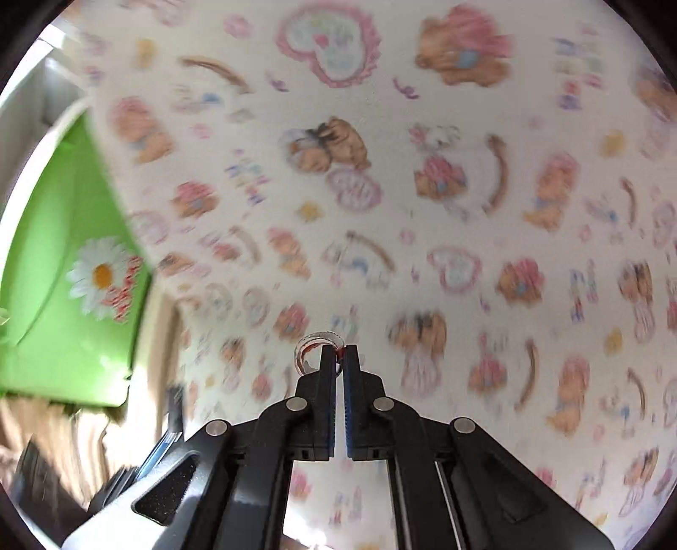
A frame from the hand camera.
Depth to the spot at x=308, y=103, please.
1) 6.1 inches 2) 1.7 inches 3) 11.5 inches 4) 3.2 inches
4) 3.2 inches
Check: the spot at x=496, y=231 nearer than 8 inches to camera?
1) No 2) Yes
2) Yes
Does the spot at x=493, y=430 or the spot at x=368, y=108 sit farther from the camera?
1) the spot at x=368, y=108 2) the spot at x=493, y=430
2) the spot at x=493, y=430
Please give distance of the spot at x=410, y=135 from the spot at x=493, y=430.
1) 12.5 inches 2) 6.1 inches
2) 6.1 inches
Depth comparison between the spot at x=304, y=164 and the spot at x=410, y=135: which is farther?
1) the spot at x=304, y=164 2) the spot at x=410, y=135
1) the spot at x=304, y=164
